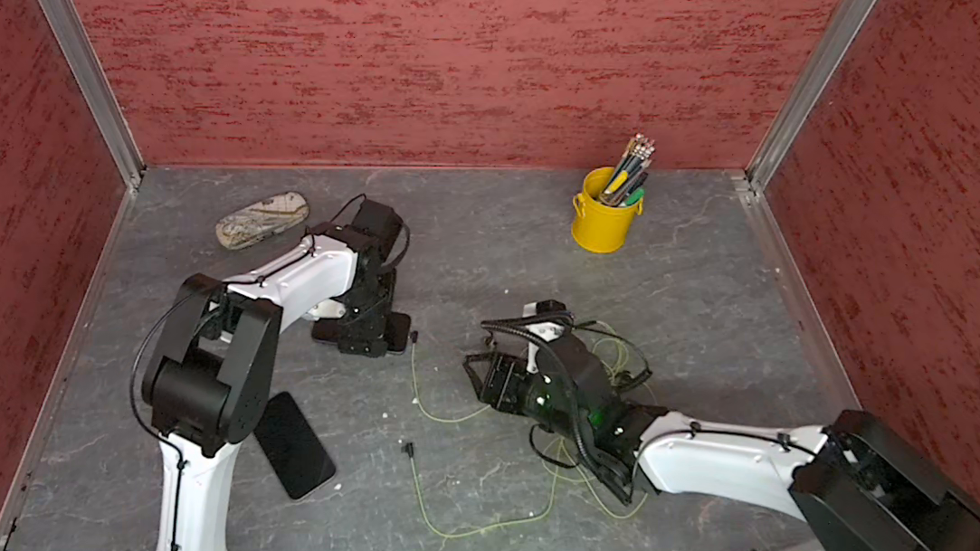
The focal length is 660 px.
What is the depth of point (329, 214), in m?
1.18
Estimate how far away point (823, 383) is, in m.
1.01
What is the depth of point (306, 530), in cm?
83.5
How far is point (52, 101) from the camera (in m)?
1.00
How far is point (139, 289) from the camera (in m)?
1.07
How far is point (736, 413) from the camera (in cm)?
94.1
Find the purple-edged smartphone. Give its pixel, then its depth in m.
(305, 463), 0.913 m
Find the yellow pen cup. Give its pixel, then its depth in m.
(601, 227), 1.095 m
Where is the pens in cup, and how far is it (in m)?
(626, 185), 1.047 m
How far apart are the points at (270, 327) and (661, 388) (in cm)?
65.3
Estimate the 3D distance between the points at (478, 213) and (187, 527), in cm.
72.5
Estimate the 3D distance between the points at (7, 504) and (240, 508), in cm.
33.7
